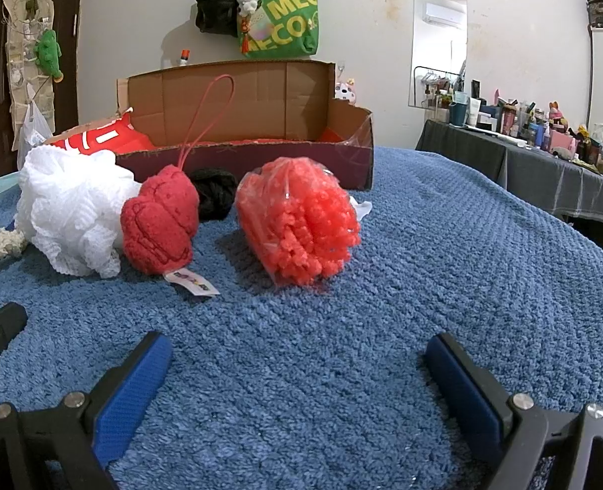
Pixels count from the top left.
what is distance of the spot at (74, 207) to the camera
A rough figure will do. 12 centimeters
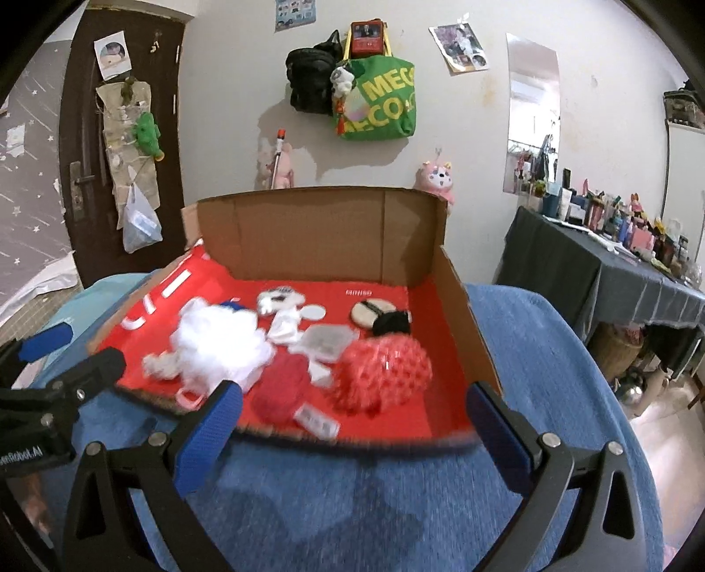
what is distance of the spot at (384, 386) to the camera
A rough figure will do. 19 centimeters
